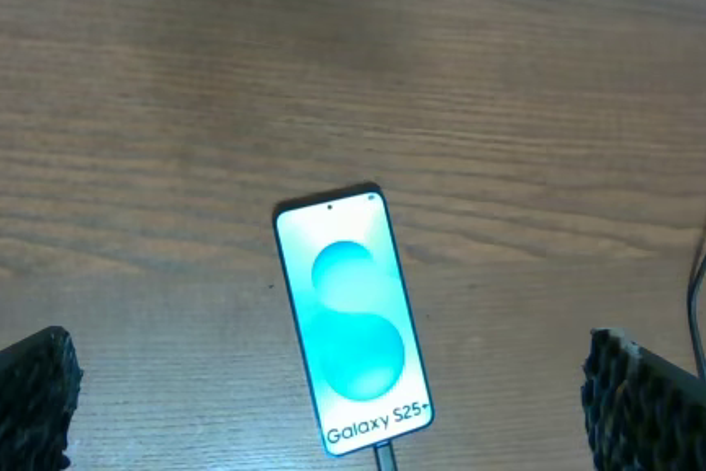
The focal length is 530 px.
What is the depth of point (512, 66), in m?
0.396
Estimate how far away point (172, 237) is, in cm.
32.4
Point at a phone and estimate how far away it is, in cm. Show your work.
Position in the image: (335, 237)
Opposite edges: (298, 331), (407, 306)
Apparent size = sqrt((407 - 298)**2 + (331 - 306)**2) = 112 px
Physical size ~ 7.2 cm
Distance = focal length * physical size / apparent size = 530 * 7.2 / 112 = 34.1 cm
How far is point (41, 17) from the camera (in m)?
0.321
